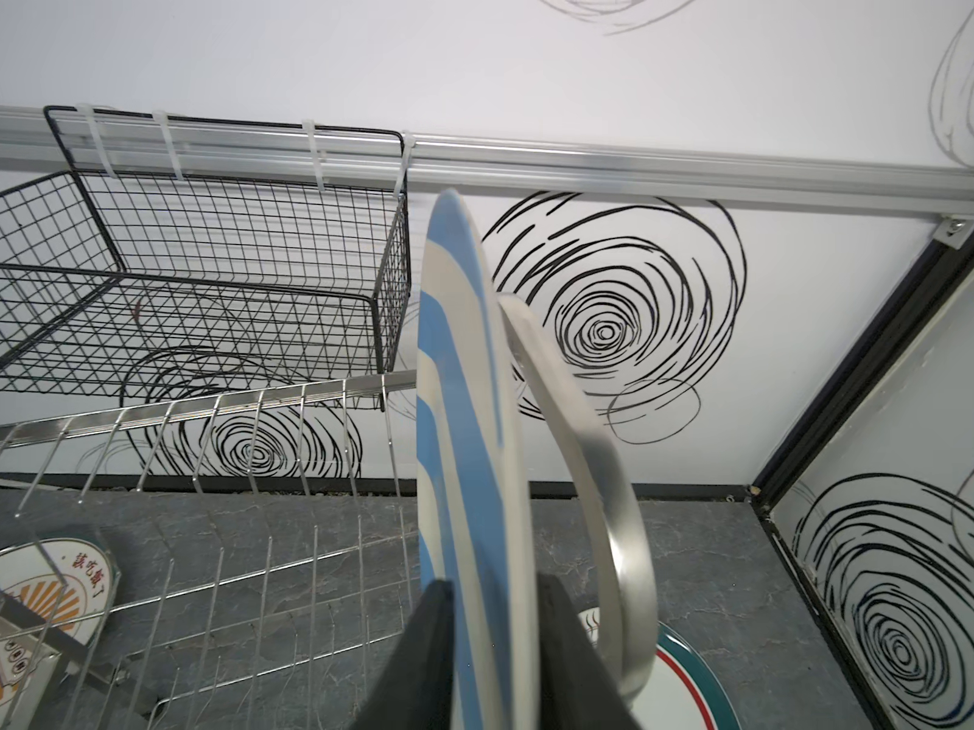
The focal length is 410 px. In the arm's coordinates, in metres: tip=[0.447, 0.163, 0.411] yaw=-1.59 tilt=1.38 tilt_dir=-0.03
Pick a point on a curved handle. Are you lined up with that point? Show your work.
Curved handle: at (627, 632)
Where the gripper would land, going straight down: (486, 595)
Gap right in the picture ~ 0.037 m
Gap up in the picture ~ -0.001 m
Picture right, in the arm's axes = (cos(yaw), sin(yaw)) = (cos(-1.59), sin(-1.59)) = (-0.019, -1.000)
Picture up, in the arm's axes = (-sin(yaw), cos(yaw)) = (1.000, -0.019)
Move = gap right * picture right + gap up * picture up = 0.037 * (-0.019, -1.000) + (-0.001) * (1.000, -0.019) = (-0.002, -0.037) m
Goal = tip + move = (0.447, 0.163) + (-0.002, -0.037) = (0.445, 0.126) m
Distance to move = sqrt((-0.002)**2 + (-0.037)**2) = 0.037 m
Lined up (within 0.02 m)? 0.037 >= 0.02, so no
